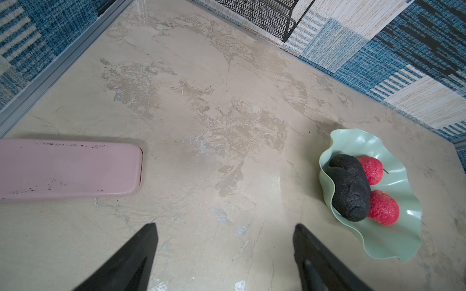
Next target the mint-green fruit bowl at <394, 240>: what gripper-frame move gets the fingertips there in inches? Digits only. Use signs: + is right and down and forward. (+12.5, +8.0, +5.0)
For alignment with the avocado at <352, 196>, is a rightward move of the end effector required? Yes
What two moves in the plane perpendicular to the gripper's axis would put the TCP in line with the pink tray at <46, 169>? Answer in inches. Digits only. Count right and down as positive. (-8.4, +1.2)
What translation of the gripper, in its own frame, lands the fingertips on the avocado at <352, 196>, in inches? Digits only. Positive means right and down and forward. (+8.7, +4.6, +5.7)
